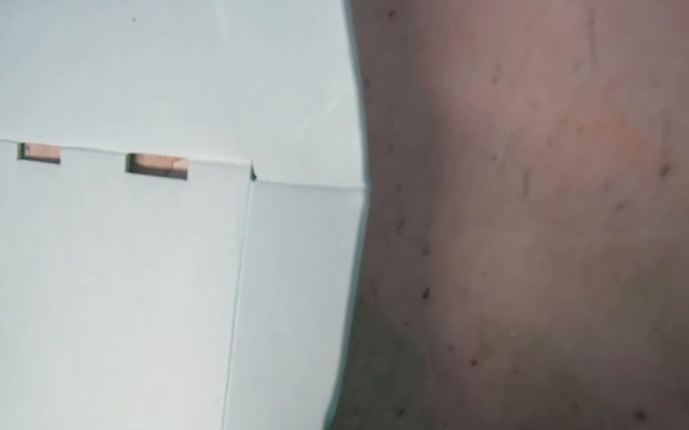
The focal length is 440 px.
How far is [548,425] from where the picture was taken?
86 millimetres

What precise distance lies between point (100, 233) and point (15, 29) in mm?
62

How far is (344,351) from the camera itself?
90mm

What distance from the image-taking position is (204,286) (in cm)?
9.6

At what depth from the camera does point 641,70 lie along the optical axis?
0.084m

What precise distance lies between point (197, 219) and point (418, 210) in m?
0.047

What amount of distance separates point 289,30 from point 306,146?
2.1cm

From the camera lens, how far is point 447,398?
0.090m

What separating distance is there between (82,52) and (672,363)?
13.5cm

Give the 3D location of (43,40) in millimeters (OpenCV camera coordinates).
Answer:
(-81, -44, 111)

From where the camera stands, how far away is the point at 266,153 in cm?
9.0

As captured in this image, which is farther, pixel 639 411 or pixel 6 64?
pixel 6 64

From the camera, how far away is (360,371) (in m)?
0.094

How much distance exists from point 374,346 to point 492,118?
4.7cm

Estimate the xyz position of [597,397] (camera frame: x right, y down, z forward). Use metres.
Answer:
(0.042, 0.030, 0.084)

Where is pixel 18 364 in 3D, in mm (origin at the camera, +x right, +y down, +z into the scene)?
(-98, 42, 114)

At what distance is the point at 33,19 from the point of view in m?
0.113

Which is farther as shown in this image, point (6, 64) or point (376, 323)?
point (6, 64)

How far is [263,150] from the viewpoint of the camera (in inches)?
3.57

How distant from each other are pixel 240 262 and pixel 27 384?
0.270 ft
